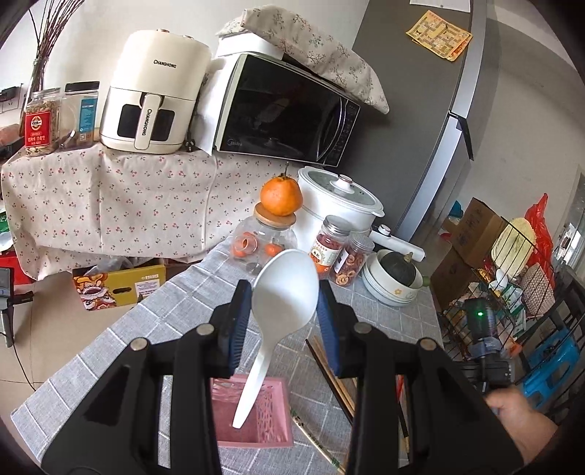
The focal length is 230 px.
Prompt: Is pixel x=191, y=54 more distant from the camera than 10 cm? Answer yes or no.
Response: Yes.

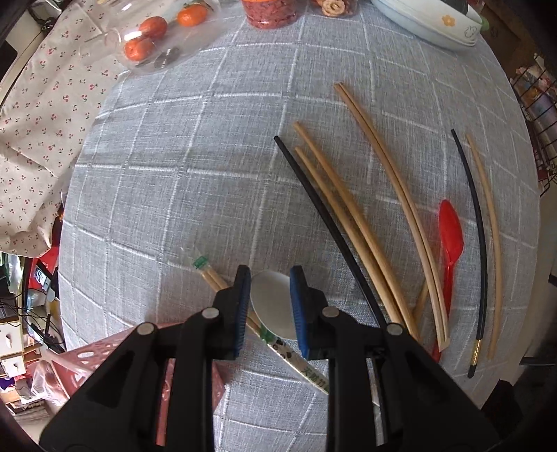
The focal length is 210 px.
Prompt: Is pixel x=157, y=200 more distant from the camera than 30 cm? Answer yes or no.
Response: No.

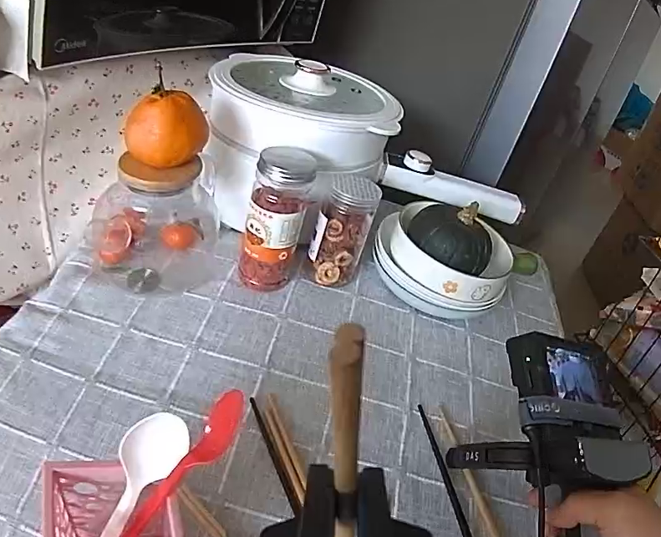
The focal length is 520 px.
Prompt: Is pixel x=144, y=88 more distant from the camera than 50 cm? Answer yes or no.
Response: Yes.

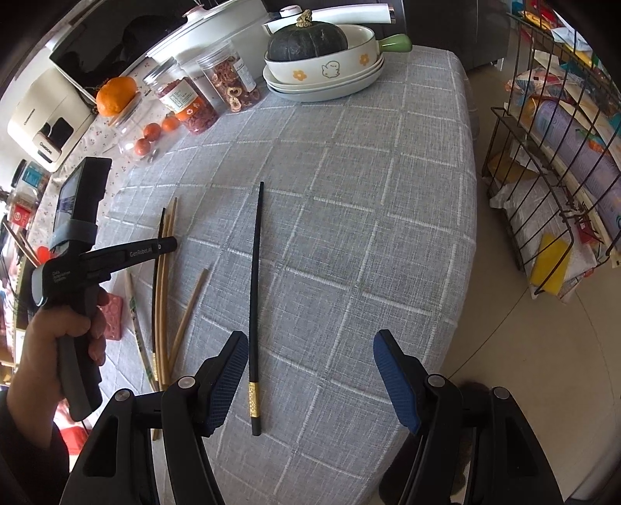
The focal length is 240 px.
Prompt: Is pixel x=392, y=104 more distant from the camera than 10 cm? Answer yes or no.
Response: Yes.

